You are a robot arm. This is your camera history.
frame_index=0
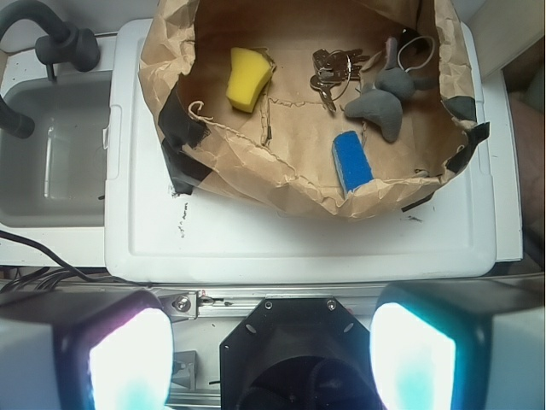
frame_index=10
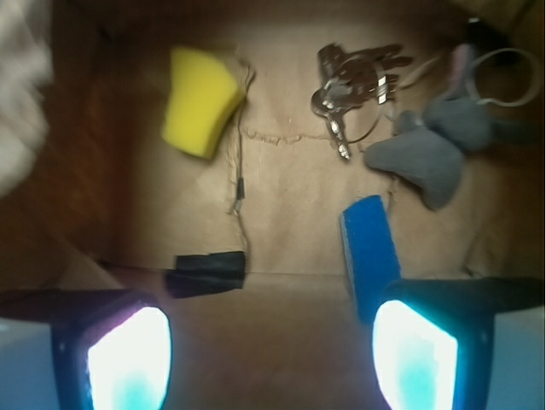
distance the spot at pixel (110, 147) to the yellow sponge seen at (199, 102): 7.6 cm
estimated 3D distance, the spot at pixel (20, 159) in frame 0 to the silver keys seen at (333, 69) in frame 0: 40.7 cm
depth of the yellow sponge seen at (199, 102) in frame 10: 15.2 cm
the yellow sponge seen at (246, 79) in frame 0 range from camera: 26.9 cm
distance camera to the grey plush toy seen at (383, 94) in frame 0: 26.4 cm
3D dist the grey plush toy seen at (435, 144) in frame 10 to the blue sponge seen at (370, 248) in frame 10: 6.7 cm
